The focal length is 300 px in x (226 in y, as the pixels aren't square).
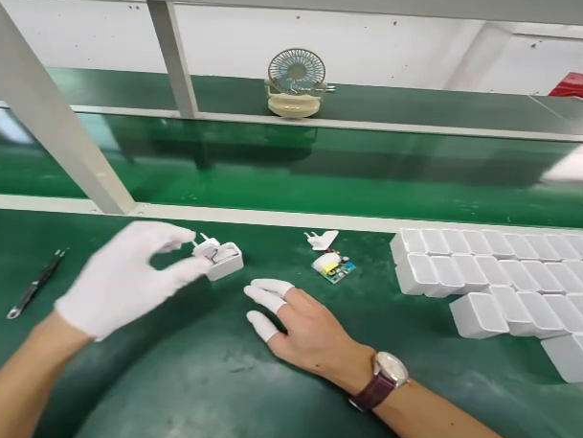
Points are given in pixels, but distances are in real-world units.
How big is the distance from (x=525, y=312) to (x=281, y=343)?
12.20 inches

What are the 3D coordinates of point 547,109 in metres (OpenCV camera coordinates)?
(0.987, -0.564, 1.116)

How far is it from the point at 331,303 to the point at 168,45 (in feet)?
2.45

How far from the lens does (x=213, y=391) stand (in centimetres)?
36.8

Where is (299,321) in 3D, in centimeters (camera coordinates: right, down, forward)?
(0.8, 14.4, 34.6)

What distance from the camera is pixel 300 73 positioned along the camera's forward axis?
73.0 cm

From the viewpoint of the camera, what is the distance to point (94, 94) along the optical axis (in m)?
1.26

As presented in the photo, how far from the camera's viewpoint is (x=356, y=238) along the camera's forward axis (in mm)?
536

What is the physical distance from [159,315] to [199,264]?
194 millimetres

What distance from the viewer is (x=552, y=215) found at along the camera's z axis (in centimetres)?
62.8

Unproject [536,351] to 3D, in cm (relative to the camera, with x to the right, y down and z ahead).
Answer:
(31.7, 22.4, 42.8)

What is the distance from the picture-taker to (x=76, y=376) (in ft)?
1.21

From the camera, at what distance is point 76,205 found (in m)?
0.53

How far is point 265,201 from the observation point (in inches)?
68.71

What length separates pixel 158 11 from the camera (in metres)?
0.53
